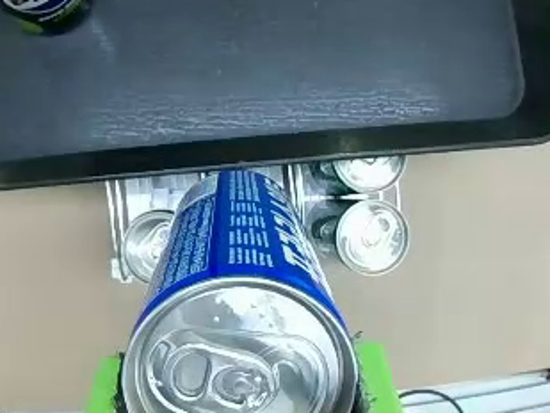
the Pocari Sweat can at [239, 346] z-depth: 5.0 inches.
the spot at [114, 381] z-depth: 5.2 inches.
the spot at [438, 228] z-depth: 23.1 inches.
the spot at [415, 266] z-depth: 23.1 inches.
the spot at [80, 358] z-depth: 21.8 inches.
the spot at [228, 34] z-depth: 13.8 inches.
